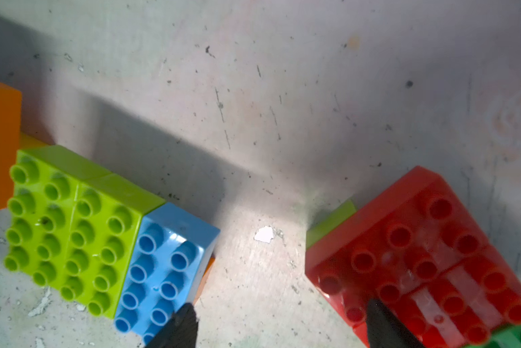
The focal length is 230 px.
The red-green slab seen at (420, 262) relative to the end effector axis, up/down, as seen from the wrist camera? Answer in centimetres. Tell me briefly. 2.2cm up relative to the gripper axis.
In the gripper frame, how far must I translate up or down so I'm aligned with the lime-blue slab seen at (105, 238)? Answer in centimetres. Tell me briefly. Go 1.8cm up.
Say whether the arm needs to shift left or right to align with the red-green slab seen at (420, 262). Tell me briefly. I'm going with right.
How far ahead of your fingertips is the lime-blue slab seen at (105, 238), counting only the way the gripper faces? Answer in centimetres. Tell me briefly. Roughly 2.1cm.
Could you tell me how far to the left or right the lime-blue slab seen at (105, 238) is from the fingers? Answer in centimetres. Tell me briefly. About 8.0cm to the left, I think.
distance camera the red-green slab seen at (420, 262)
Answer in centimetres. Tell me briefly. It's 8.8cm away.
